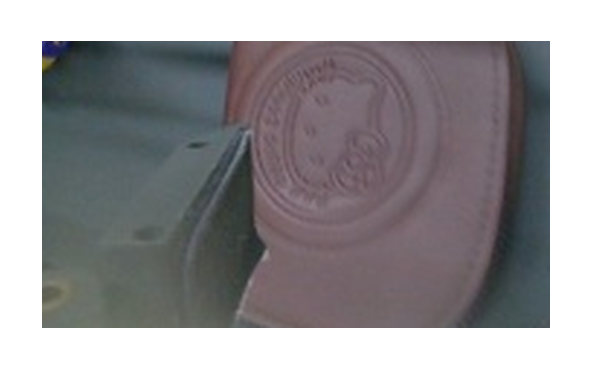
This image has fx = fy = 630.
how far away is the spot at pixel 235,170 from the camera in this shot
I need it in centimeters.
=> About 9.1 cm
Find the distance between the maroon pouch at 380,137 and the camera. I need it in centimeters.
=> About 16.4 cm
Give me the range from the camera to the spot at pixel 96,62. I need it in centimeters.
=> About 26.4 cm
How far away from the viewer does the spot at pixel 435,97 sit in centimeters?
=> About 15.8 cm
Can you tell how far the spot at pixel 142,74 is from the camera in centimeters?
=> About 24.9 cm
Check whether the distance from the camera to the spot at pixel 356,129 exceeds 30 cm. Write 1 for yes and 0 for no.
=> 0
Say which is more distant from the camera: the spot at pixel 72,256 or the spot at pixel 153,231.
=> The spot at pixel 72,256
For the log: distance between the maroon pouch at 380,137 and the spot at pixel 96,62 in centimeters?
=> About 14.7 cm
